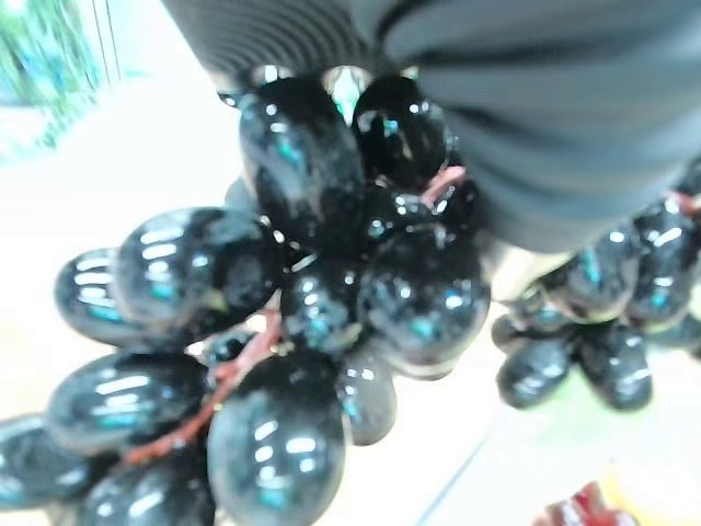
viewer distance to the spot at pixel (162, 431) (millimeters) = 84
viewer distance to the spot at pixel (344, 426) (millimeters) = 87
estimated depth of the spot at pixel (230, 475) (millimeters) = 76
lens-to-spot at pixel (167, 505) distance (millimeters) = 80
